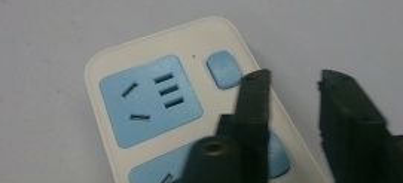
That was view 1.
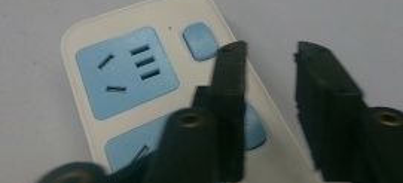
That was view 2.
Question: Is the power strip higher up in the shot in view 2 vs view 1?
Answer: yes

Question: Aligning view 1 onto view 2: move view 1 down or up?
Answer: up

